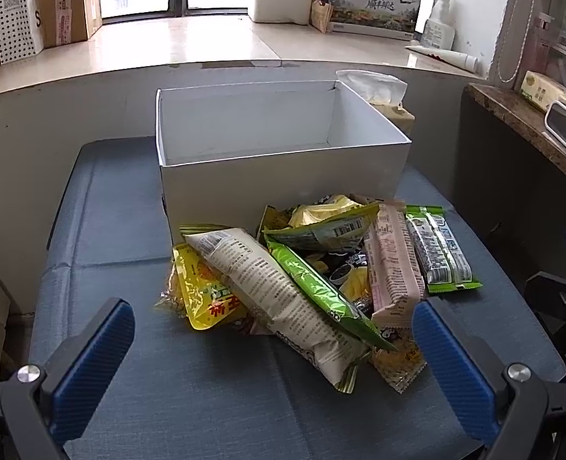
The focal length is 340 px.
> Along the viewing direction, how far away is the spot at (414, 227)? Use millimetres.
roughly 424 millimetres
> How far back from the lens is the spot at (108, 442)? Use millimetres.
roughly 217 millimetres
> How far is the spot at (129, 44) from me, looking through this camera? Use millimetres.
roughly 597 millimetres
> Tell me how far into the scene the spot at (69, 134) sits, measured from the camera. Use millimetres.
roughly 512 millimetres
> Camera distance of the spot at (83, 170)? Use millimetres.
roughly 476 millimetres
